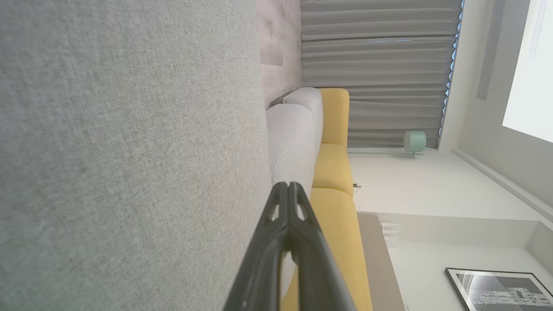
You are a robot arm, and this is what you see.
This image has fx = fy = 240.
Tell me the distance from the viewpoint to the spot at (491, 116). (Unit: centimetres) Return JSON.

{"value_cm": 263.3}

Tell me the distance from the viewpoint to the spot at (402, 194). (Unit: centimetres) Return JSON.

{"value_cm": 223.2}

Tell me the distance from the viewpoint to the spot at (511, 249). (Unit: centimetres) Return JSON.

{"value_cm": 176.0}

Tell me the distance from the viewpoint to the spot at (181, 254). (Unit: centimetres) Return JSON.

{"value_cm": 16.9}

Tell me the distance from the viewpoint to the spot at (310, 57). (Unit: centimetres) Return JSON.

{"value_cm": 349.4}

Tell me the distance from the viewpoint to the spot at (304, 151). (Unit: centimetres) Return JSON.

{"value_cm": 106.9}

